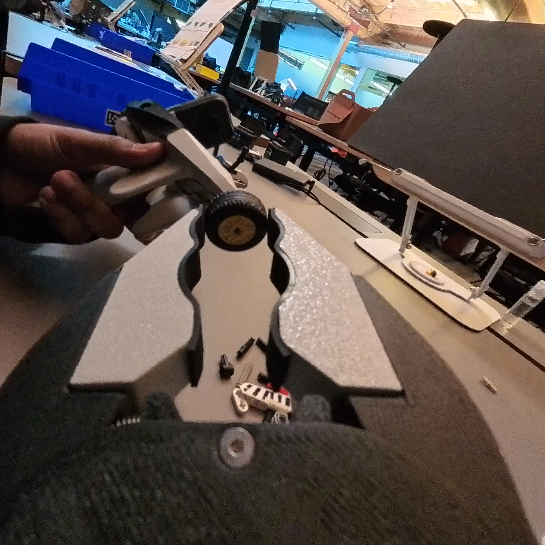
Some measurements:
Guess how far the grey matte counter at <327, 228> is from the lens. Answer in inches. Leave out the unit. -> 23.0
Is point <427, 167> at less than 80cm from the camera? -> Yes
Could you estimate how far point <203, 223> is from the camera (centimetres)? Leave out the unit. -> 12.7
